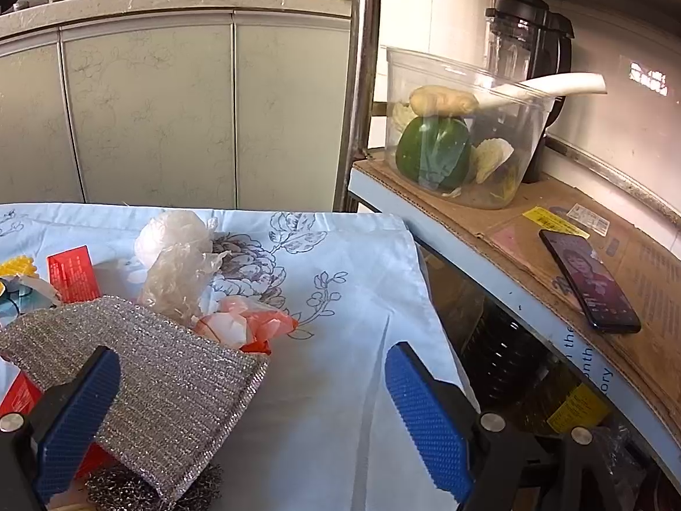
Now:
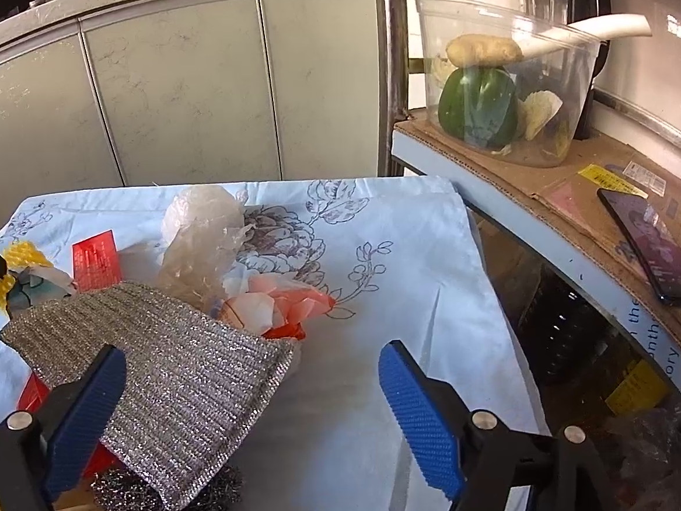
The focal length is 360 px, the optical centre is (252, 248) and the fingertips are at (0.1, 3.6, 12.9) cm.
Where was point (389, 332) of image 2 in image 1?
[344, 351]
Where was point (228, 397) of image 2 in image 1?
[212, 402]
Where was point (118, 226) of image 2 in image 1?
[90, 242]
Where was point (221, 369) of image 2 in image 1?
[206, 378]
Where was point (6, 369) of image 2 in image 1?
out of view
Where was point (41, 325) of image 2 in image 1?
[34, 333]
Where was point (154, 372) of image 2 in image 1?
[144, 379]
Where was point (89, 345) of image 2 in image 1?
[81, 353]
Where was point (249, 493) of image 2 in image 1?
[225, 490]
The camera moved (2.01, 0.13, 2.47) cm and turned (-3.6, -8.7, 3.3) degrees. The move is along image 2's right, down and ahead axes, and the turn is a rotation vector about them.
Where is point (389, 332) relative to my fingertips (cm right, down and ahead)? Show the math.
Match in image 1: (344, 351)
Lens distortion: too large to triangulate
Depth ≈ 21.3 cm
Right of the camera ≈ 8.7 cm
Down from the camera ≈ 5.3 cm
From the fingertips = (right, down, depth) - fingertips = (8.7, 5.3, 21.3) - (0.1, 3.6, 12.9) = (8.6, 1.7, 8.4) cm
Would the fingertips close on that exact spot? no
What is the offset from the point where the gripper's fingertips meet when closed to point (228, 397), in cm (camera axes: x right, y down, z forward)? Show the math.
Match in image 1: (212, 402)
Lens distortion: small
Corrected for the turn = (212, 402) rotated by (3.6, 8.7, -3.3) degrees = (275, 376)
Shift in x = 275 - 228 = 47 px
Pixels from centre = 275 - 252 = 23 px
Depth = (focal length * move right - pixels from centre * move ahead) / shift = (360 * 2.01 - 23 * 2.47) / 47 = (723.6 - 56.81) / 47 = 666.79 / 47 = 14.2 cm
Right of the camera ≈ -1.0 cm
Down from the camera ≈ 6.3 cm
From the fingertips = (right, down, depth) - fingertips = (-1.0, 6.3, 14.2) - (0.1, 3.6, 12.9) = (-1.1, 2.7, 1.3) cm
Would the fingertips close on that exact spot? no
